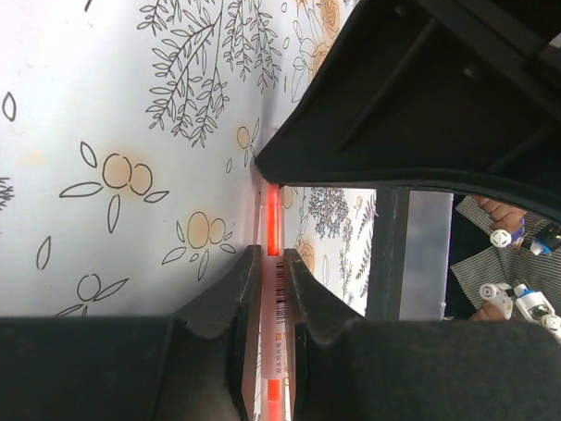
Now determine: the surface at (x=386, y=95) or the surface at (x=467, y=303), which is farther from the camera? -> The more distant is the surface at (x=467, y=303).
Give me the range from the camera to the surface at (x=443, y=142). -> About 104 millimeters.
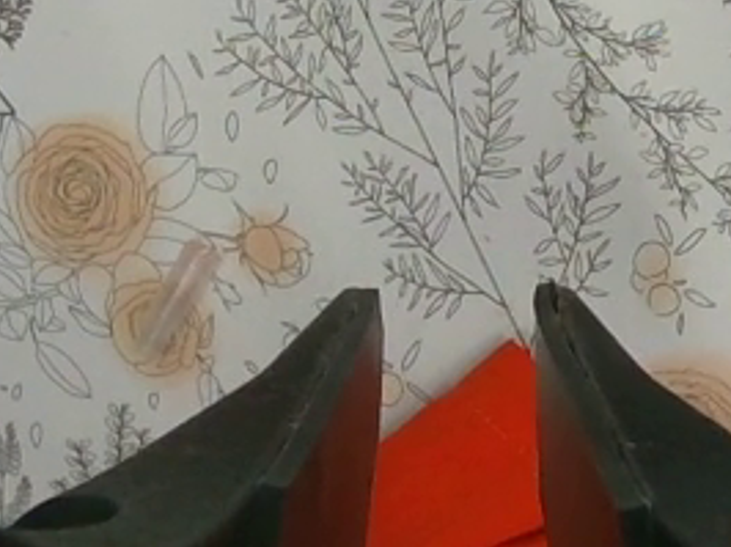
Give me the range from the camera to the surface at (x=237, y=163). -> About 289 millimeters.
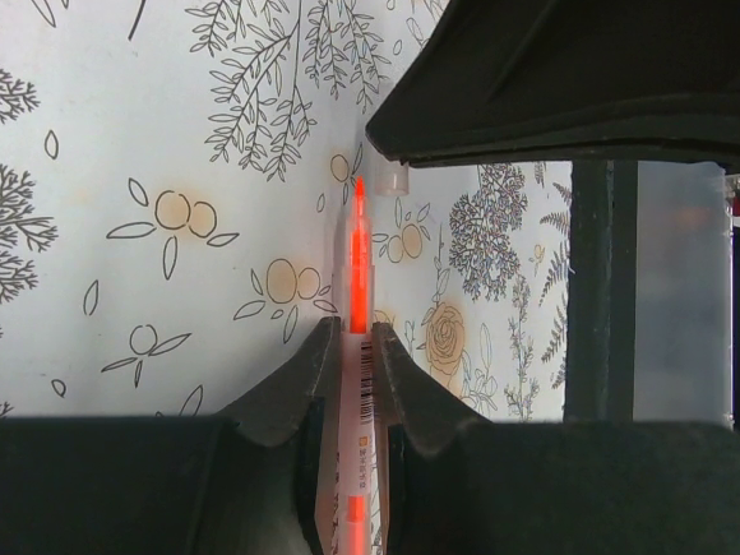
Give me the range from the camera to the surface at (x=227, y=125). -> About 132 millimeters.
